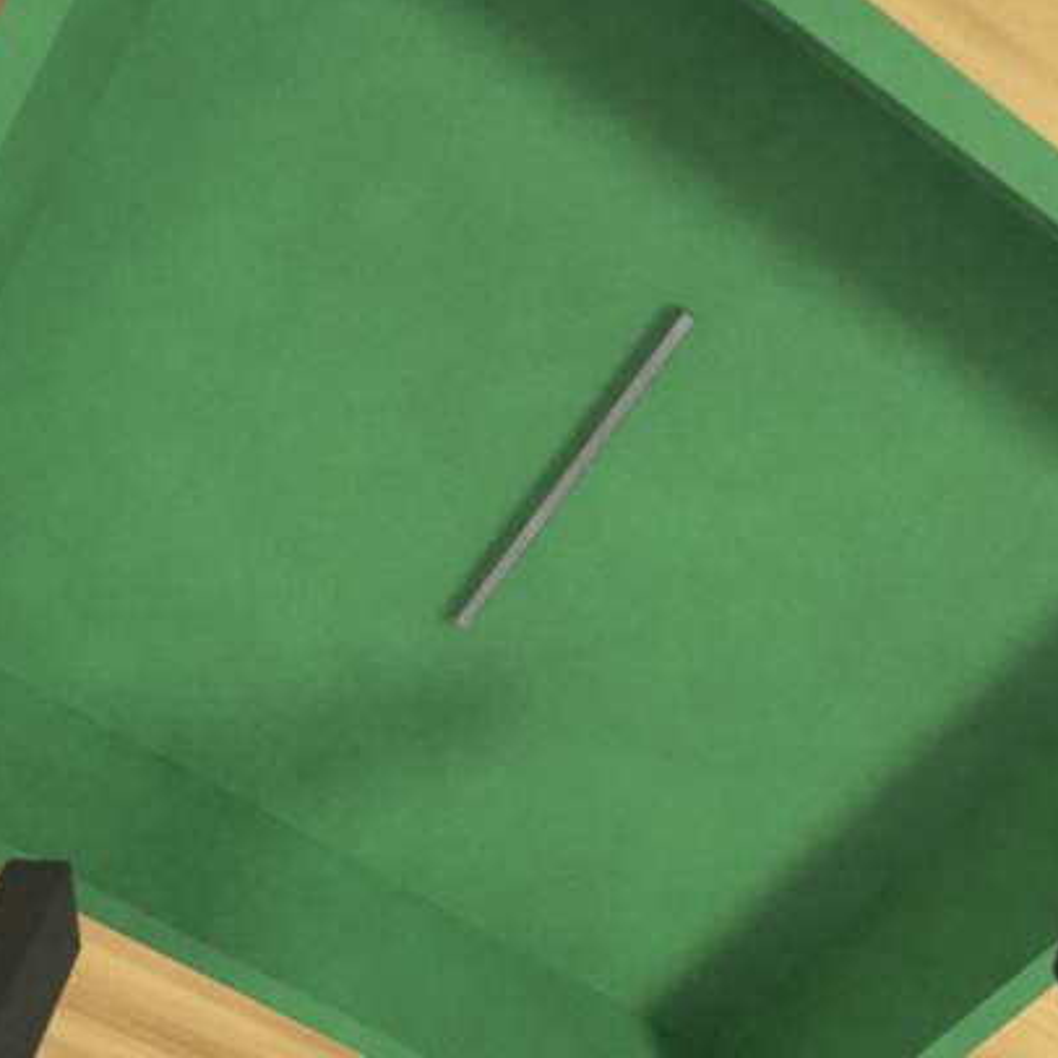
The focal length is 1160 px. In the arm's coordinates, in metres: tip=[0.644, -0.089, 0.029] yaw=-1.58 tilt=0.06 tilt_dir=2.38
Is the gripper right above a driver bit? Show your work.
Driver bit: pixel (577, 462)
Where the gripper would land: (558, 565)
Offset right in the image ≈ 0.001 m
Offset up in the image ≈ 0.017 m
Image right, in the arm's axes = (cos(yaw), sin(yaw)) = (cos(-1.58), sin(-1.58)) = (-0.009, -1.000)
Image up, in the arm's axes = (-sin(yaw), cos(yaw)) = (1.000, -0.009)
Move = offset right × image right + offset up × image up = 0.001 × (-0.009, -1.000) + 0.017 × (1.000, -0.009) = (0.017, -0.001) m
New position = tip + move = (0.644, -0.089) + (0.017, -0.001) = (0.661, -0.090) m
Distance to move = √(0.017² + (-0.001)²) = 0.017 m
Lined up (within 0.02 m)? 0.017 < 0.02, so yes
